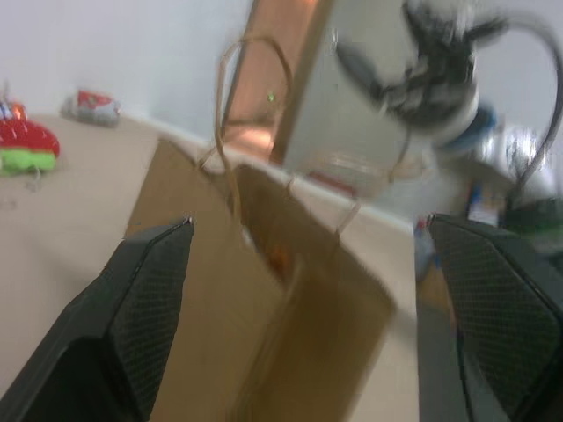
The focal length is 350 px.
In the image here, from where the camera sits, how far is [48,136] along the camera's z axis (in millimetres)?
495

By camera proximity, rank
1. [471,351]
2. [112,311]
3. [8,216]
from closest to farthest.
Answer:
1. [112,311]
2. [471,351]
3. [8,216]

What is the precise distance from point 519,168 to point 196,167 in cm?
26.5

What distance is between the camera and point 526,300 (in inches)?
2.43

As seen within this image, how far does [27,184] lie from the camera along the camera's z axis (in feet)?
1.45

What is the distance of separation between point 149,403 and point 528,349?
2.82 inches

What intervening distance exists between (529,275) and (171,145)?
0.821 feet

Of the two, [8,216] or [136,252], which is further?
[8,216]

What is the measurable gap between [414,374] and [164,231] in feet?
1.11

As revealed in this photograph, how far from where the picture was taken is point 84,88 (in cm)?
77.1

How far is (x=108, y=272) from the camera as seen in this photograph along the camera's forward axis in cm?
6.6

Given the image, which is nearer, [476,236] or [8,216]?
[476,236]

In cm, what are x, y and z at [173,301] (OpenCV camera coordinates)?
(-2.6, 2.2, 8.4)

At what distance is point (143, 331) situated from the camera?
0.215ft

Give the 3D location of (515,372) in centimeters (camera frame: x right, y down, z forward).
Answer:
(4.4, 3.1, 6.5)

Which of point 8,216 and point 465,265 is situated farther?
point 8,216

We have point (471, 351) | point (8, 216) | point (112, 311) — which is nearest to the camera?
point (112, 311)

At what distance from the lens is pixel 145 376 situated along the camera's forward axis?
0.07 metres

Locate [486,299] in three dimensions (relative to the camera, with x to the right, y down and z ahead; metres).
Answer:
(0.044, 0.019, 0.074)

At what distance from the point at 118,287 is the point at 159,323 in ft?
0.05

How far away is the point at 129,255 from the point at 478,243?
0.08m

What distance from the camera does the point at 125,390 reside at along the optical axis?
6.1 cm

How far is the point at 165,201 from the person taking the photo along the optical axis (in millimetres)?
253
